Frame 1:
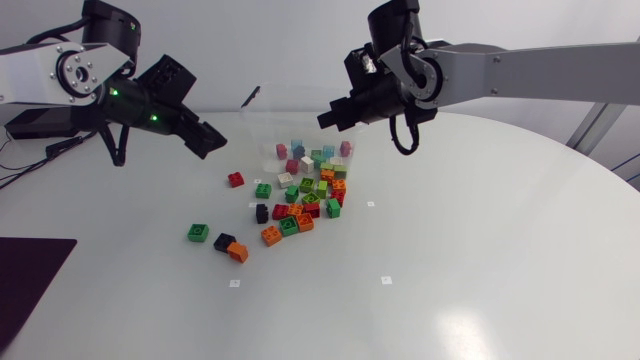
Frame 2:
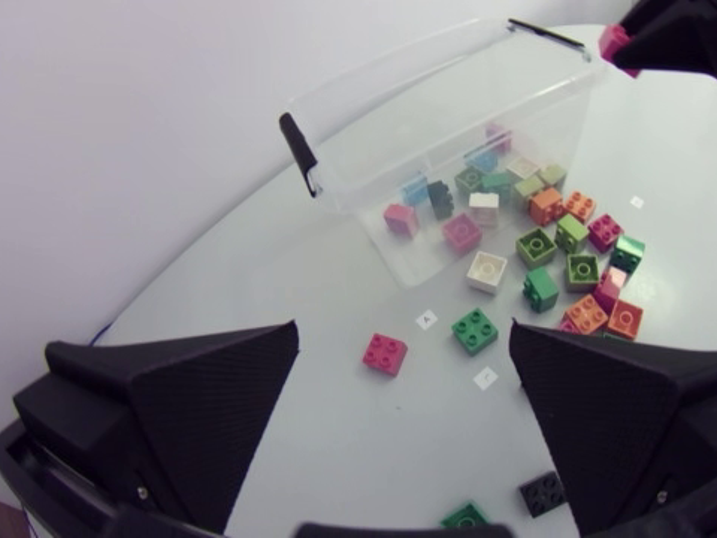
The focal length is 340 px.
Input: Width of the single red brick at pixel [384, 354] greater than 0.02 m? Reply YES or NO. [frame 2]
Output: YES.
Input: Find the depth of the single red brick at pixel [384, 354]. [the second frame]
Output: 0.303 m.
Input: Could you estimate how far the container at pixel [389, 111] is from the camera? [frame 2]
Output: 0.368 m.
